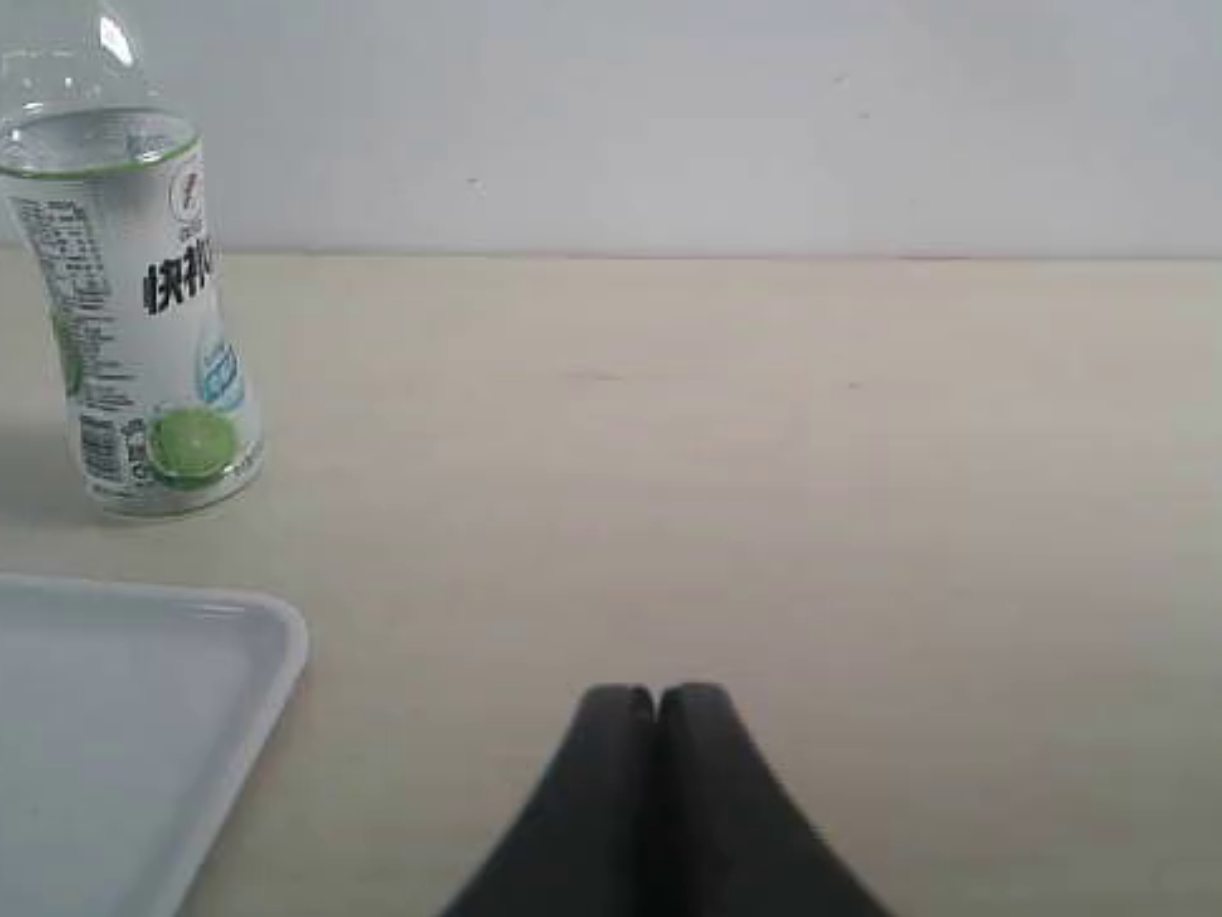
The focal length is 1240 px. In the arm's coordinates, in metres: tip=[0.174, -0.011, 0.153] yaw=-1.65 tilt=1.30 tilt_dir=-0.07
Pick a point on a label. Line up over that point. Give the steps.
Label: pixel (157, 386)
Spot straight below the gripper: below the image
Offset right in the image ≈ -0.171 m
Offset up in the image ≈ 0.288 m
Image right, in the arm's axes = (cos(yaw), sin(yaw)) = (cos(-1.65), sin(-1.65)) = (-0.079, -0.997)
Image up, in the arm's axes = (-sin(yaw), cos(yaw)) = (0.997, -0.079)
Move = offset right · image right + offset up · image up = -0.171 · (-0.079, -0.997) + 0.288 · (0.997, -0.079) = (0.301, 0.148) m
New position = tip + move = (0.174, -0.011) + (0.301, 0.148) = (0.475, 0.137) m
Distance to move = √(0.301² + 0.148²) = 0.335 m
Lined up to begin with (within 0.02 m)? 0.335 ≥ 0.02, so no
